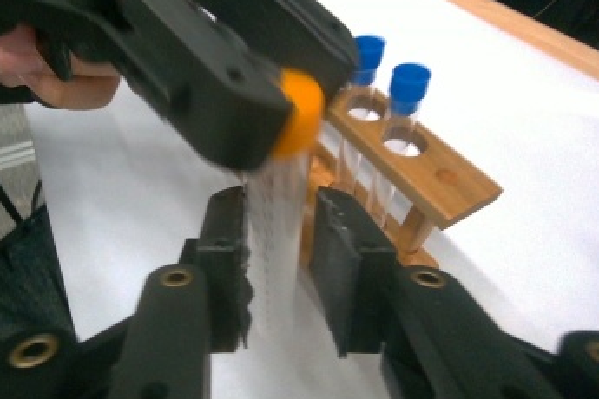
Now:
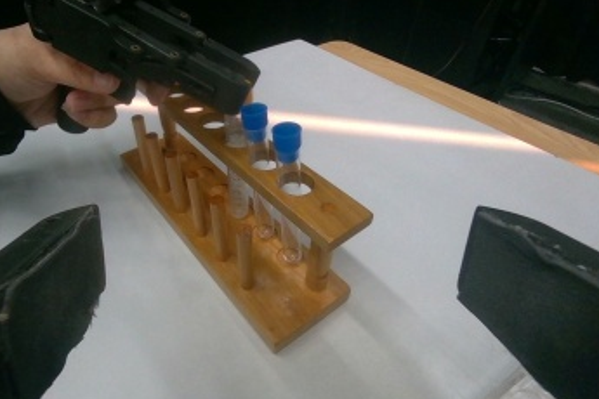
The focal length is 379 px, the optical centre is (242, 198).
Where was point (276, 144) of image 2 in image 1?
[394, 91]
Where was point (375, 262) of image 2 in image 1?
[465, 239]
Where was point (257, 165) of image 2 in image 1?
[354, 114]
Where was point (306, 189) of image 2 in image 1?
[414, 150]
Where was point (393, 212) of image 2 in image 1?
hidden
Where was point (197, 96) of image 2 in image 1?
moved
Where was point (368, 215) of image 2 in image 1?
[496, 191]
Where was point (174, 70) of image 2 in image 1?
moved
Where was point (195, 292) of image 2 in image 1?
hidden
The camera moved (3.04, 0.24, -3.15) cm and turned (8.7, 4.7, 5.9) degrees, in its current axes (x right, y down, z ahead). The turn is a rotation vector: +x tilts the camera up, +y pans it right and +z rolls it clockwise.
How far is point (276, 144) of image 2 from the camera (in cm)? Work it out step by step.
Same point in image 1: (394, 91)
Lens distortion: small
With the camera's turn undone = (394, 91) rotated by (-8.7, -4.7, -5.9) degrees = (347, 141)
Shift in x = 347 - 276 = 71 px
Pixels from centre = 347 - 242 = 105 px
Depth = (focal length * move right - pixels from centre * move ahead) / shift = (379 * 3.04 - 105 * (-3.15)) / 71 = (1152.16 - (-330.75)) / 71 = 1482.91 / 71 = 20.9 cm
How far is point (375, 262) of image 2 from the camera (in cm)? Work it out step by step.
Same point in image 1: (465, 239)
Lens distortion: small
With the camera's turn undone = (465, 239) rotated by (-8.7, -4.7, -5.9) degrees = (435, 274)
Shift in x = 435 - 375 = 60 px
Pixels from centre = 435 - 242 = 193 px
Depth = (focal length * move right - pixels from centre * move ahead) / shift = (379 * 3.04 - 193 * (-3.15)) / 60 = (1152.16 - (-607.95)) / 60 = 1760.11 / 60 = 29.3 cm
